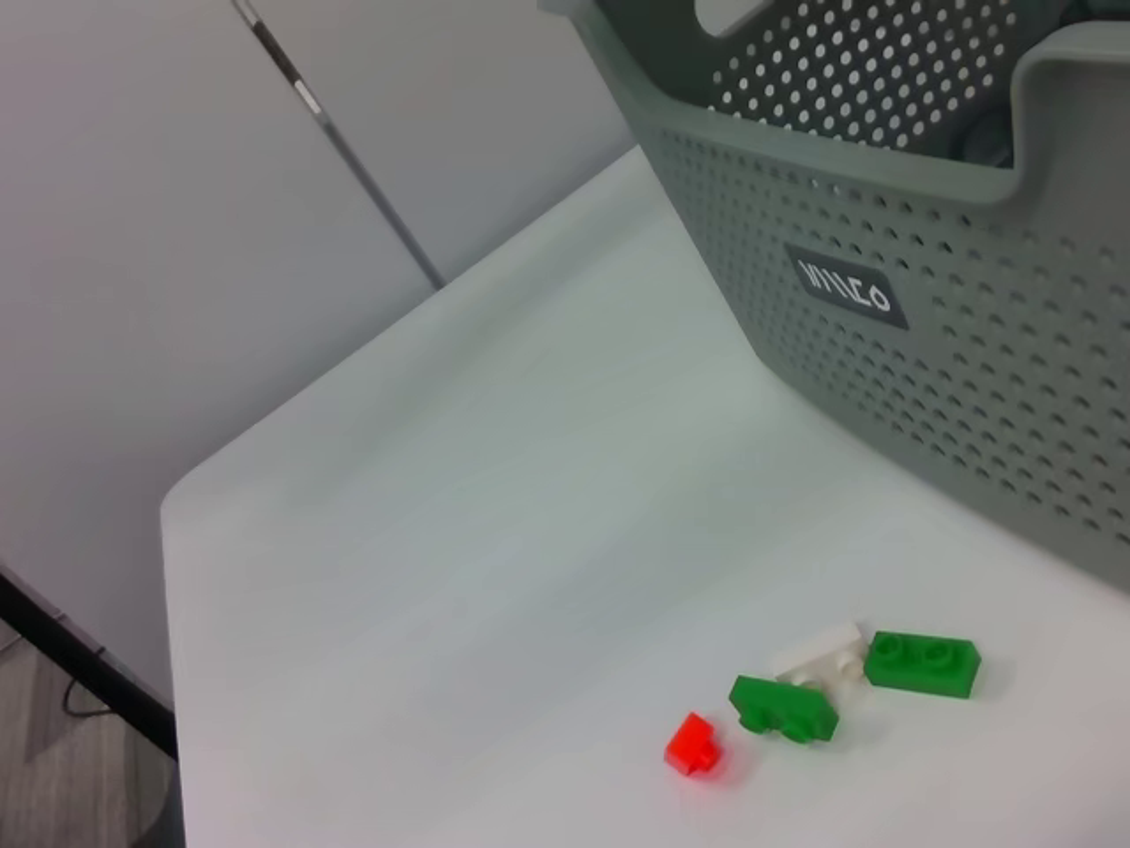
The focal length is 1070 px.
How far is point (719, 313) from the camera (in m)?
0.556
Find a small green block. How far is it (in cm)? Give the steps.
Location: (904, 661)
Endpoints: (868, 658), (976, 670)
Size in the image = sqrt((976 - 868)**2 + (670 - 658)**2) = 109 px
True size ~ 3.3 cm
Distance = focal length * true size / size in the image = 1070 * 3.3 / 109 = 32.4 cm
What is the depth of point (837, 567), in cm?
39.1
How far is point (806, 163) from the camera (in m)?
0.284
